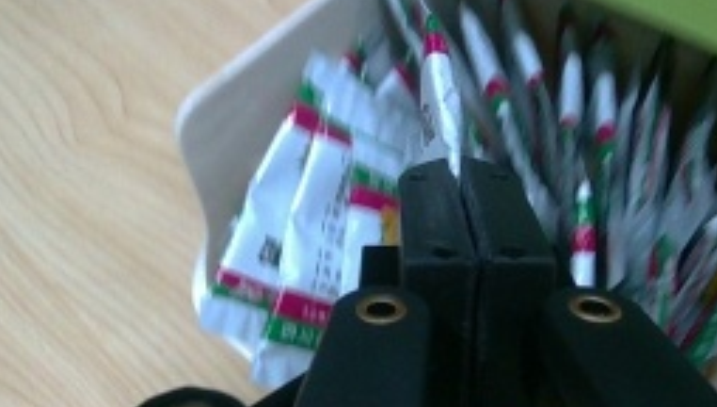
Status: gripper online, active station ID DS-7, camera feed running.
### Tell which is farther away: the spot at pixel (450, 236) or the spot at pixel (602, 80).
The more distant is the spot at pixel (602, 80).

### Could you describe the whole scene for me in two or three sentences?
A black gripper is positioned over a white container filled with slim packets, with one packet at its jaws. The packets are mostly white with red-pink and green bands. The container sits on a light wood-grain surface, and something green is visible at the top right.

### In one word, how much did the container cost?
Unknown

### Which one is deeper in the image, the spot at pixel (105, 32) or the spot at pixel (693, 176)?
The spot at pixel (105, 32), I'd say.

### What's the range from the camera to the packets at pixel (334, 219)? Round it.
Maybe 7 inches.

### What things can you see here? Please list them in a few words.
Sachets, a white container, a black gripper, a wooden surface.

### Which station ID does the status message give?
The active station ID is DS-7.

